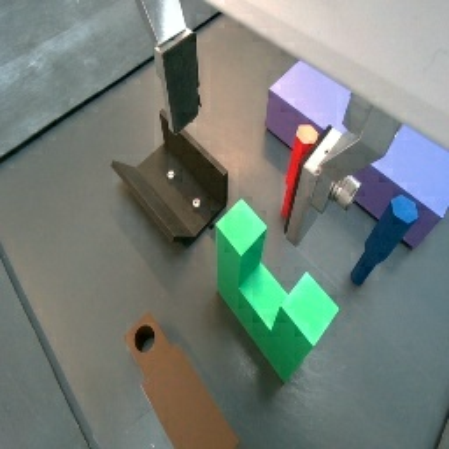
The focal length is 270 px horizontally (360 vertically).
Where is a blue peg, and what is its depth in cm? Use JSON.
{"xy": [376, 237], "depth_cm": 25.6}
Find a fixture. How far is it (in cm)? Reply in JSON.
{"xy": [178, 185], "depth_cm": 36.5}
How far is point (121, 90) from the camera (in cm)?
46.0
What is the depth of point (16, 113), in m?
0.398
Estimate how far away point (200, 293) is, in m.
0.306
